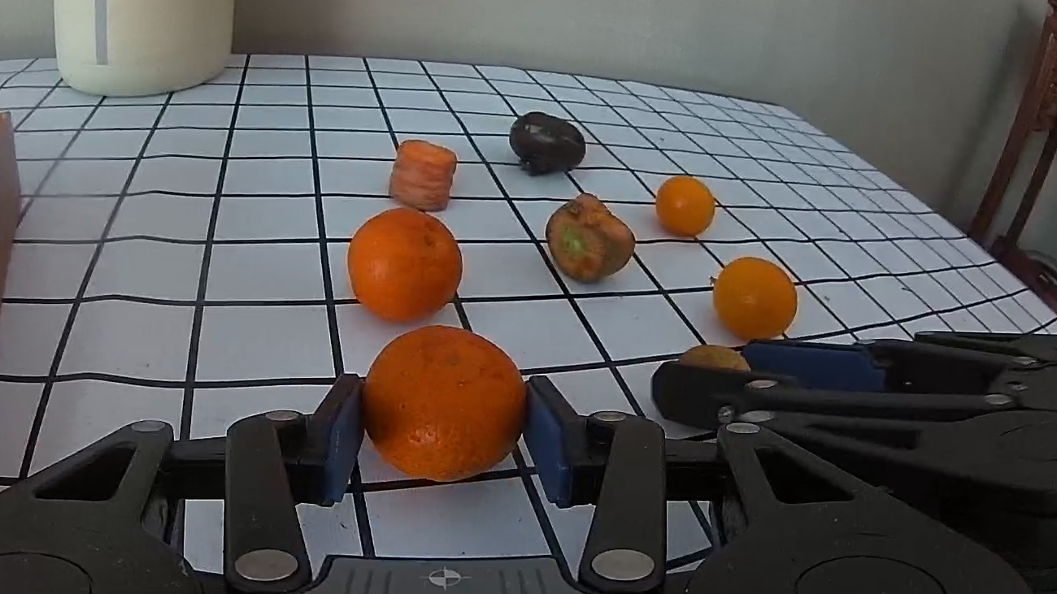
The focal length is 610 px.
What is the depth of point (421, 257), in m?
0.200
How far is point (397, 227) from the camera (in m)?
0.203
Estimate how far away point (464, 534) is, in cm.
14.5
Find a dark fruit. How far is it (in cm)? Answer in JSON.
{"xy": [547, 142], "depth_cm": 32.4}
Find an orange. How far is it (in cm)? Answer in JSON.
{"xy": [443, 392], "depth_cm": 13.1}
